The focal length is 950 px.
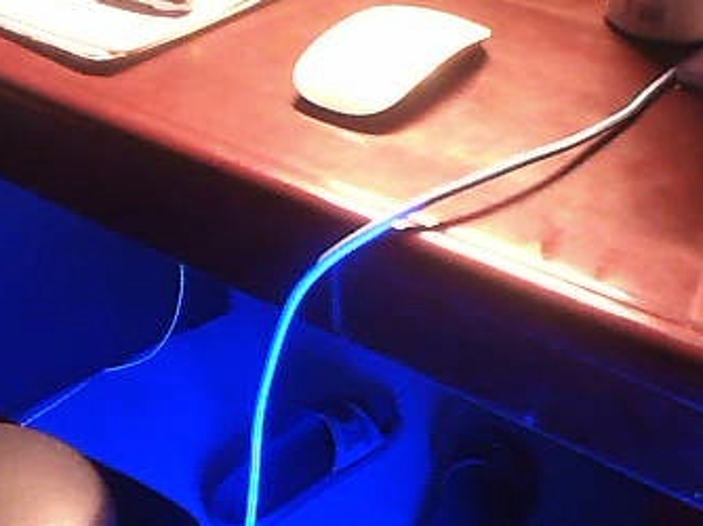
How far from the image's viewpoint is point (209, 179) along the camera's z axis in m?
0.39

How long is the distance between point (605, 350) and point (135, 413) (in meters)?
1.18

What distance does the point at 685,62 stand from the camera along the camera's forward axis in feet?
1.51

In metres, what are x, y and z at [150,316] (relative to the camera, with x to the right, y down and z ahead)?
(-0.306, 0.082, 1.464)

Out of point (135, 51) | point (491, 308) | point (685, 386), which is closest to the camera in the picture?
point (685, 386)

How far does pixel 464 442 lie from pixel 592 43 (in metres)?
0.87

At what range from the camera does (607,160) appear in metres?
0.39

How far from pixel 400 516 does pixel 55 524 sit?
955 mm

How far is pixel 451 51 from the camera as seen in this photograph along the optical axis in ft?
1.45

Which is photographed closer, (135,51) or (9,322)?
(135,51)

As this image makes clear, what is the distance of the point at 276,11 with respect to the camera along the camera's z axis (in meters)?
0.51

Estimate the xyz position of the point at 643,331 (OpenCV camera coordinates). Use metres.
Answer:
(0.093, 0.022, 0.303)

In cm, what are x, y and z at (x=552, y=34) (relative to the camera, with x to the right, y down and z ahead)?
(10.3, -11.7, 48.8)

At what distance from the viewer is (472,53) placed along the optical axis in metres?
0.47

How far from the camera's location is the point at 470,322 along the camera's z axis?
34.0 cm

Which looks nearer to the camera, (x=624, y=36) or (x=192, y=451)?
(x=624, y=36)

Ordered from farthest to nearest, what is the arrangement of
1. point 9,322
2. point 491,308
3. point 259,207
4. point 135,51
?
point 9,322
point 135,51
point 259,207
point 491,308

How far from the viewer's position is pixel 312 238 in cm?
36.5

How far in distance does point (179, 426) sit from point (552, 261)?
112.5cm

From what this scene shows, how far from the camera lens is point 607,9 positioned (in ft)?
1.65

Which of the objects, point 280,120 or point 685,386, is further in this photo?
point 280,120

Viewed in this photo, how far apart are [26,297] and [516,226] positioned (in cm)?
102.8

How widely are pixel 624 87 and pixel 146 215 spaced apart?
0.740 ft
